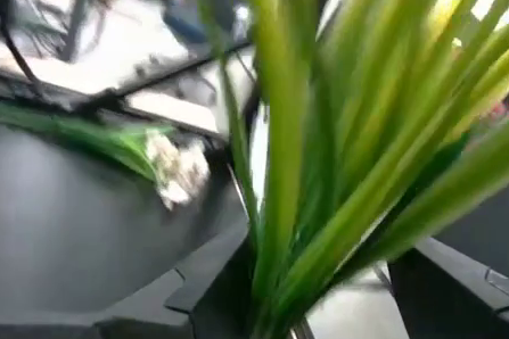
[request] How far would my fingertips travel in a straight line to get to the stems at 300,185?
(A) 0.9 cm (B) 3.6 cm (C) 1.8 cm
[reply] B
